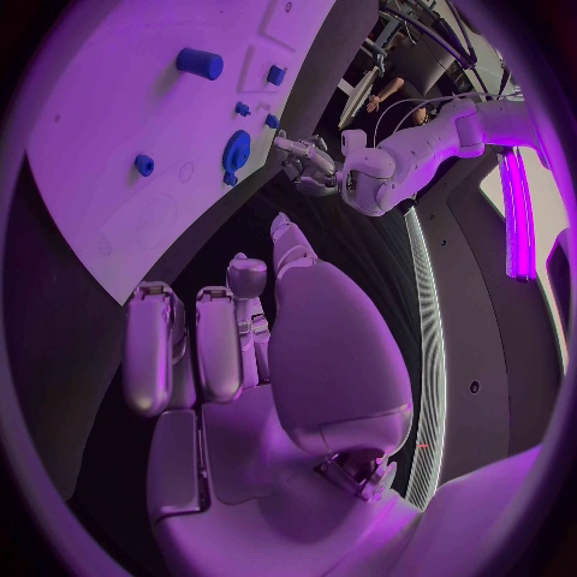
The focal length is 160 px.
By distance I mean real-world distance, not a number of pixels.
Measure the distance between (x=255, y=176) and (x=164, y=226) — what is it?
27.2 cm

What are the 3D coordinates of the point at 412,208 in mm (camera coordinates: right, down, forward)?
(2398, -1190, 2319)

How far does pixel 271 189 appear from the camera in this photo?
76.1cm

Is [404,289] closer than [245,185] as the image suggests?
No

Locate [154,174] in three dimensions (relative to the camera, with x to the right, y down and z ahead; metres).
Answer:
(-0.128, -0.090, 0.115)

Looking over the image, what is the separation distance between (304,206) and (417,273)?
5.590 ft

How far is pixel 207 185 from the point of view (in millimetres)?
214

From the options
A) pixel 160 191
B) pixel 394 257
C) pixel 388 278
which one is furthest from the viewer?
pixel 394 257

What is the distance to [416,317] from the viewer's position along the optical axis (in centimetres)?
122.0

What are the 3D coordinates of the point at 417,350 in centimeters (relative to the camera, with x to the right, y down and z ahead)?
(112.7, 42.0, 105.6)

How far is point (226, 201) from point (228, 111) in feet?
0.576

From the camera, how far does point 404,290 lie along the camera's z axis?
1.235 m

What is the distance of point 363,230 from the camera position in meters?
1.174

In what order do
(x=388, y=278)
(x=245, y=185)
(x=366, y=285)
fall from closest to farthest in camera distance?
(x=245, y=185), (x=366, y=285), (x=388, y=278)

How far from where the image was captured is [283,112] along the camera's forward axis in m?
0.267

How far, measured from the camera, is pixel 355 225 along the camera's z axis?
112.0cm

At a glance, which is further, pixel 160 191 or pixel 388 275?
pixel 388 275

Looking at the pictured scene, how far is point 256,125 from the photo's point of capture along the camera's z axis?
225 millimetres

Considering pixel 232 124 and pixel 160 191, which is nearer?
pixel 160 191

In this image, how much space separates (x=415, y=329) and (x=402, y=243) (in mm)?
982

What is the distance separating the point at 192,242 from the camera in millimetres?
279

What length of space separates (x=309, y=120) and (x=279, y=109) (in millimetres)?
273

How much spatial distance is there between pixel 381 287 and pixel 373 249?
279mm
